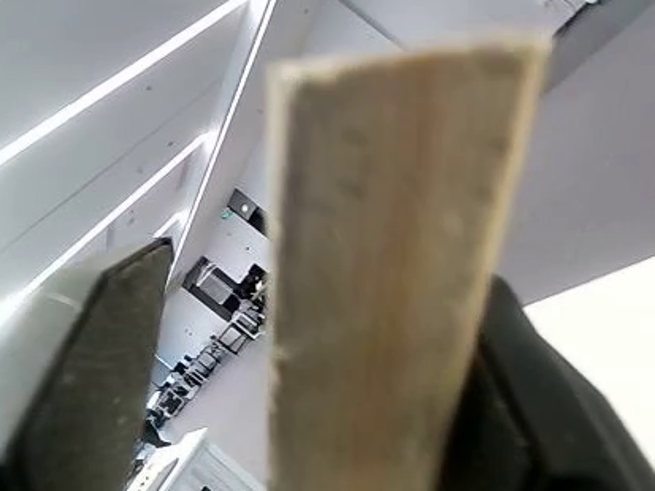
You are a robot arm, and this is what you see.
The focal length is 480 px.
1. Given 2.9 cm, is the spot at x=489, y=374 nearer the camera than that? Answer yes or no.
no
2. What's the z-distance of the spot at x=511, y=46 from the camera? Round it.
Maybe 5 cm.
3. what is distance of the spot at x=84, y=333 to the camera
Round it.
The spot at x=84, y=333 sits about 6 cm away.
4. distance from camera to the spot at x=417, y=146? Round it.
The depth is 5 cm.
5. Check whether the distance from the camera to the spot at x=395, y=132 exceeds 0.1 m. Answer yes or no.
no
